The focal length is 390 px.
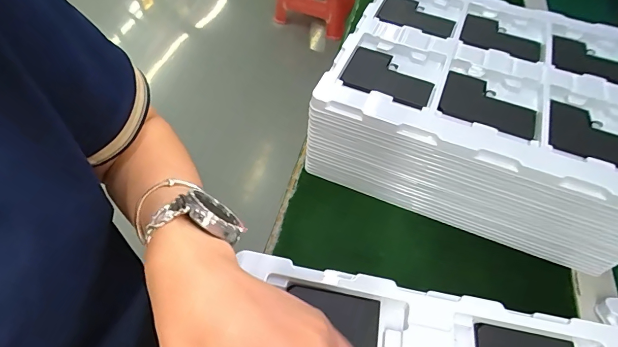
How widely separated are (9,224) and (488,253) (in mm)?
403

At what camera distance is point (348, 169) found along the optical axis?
41.5 cm

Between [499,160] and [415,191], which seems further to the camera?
[415,191]

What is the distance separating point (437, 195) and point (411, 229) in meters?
0.057

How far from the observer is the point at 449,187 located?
0.378m

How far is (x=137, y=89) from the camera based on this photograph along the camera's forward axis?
0.314 meters

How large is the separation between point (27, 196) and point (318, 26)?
1.897 meters

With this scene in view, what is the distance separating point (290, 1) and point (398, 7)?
4.712 ft

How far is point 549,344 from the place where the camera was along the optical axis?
265mm

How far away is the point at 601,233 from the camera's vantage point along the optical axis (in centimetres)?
34.5

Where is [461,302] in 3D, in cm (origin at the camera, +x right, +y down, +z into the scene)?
(10.7, 9.0, 27.2)

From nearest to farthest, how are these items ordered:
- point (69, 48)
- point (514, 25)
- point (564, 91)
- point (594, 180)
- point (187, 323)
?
point (187, 323)
point (69, 48)
point (594, 180)
point (564, 91)
point (514, 25)

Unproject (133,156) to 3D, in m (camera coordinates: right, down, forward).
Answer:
(-0.145, -0.014, 0.324)

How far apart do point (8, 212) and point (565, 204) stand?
399mm

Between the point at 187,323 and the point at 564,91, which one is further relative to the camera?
the point at 564,91

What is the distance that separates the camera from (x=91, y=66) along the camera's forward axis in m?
0.264

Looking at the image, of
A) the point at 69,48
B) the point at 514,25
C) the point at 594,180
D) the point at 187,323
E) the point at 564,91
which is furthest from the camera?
the point at 514,25

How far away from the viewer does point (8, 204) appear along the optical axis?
0.643 feet

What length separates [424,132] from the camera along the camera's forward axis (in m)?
0.347

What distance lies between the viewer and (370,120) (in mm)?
357

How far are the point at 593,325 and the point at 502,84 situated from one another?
24.0cm

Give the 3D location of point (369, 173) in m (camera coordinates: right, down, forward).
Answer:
(0.063, 0.000, 0.407)

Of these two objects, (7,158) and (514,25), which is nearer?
(7,158)
